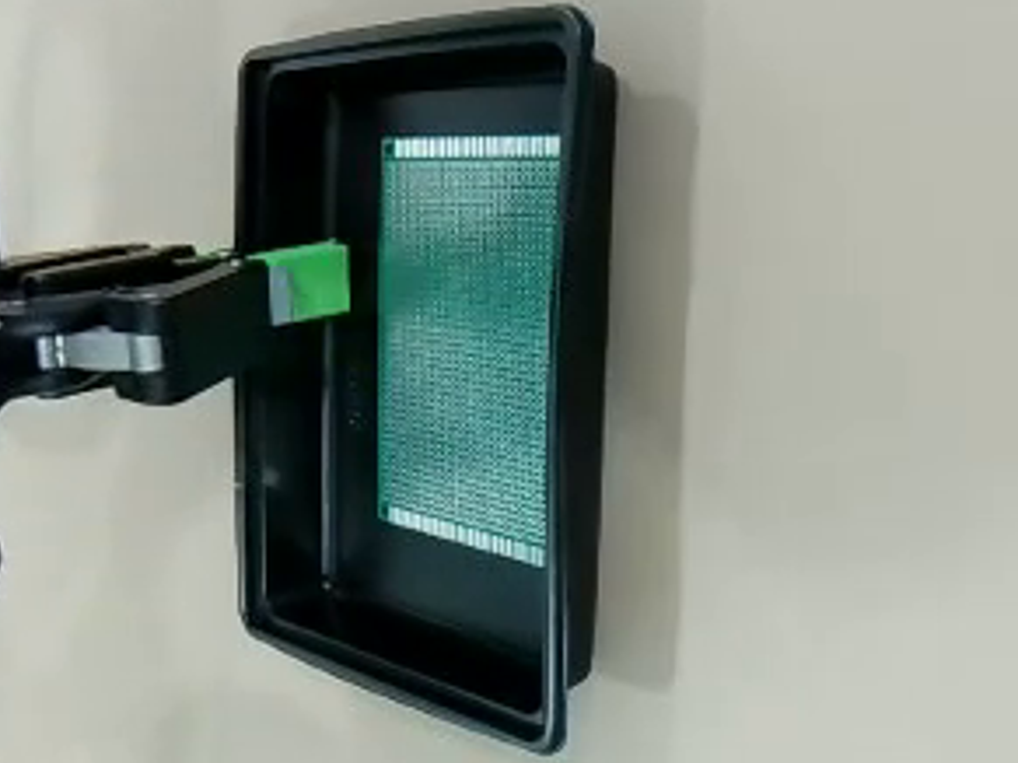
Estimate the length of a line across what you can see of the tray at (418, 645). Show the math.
Physical span: about 18.9 cm
Opposite edges: (403, 693), (430, 21)
Span in the image = sqrt((430 - 403)^2 + (693 - 21)^2) = 673 px
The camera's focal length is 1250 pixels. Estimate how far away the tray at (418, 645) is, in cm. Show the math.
Distance = focal length * physical span / span in the image = 1250 * 18.9 / 673 = 35.1 cm
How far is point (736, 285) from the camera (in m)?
0.30
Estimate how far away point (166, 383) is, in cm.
29.9
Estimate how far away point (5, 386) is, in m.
0.30
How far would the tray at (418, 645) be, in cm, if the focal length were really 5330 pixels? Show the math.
Distance = focal length * physical span / span in the image = 5330 * 18.9 / 673 = 149.7 cm
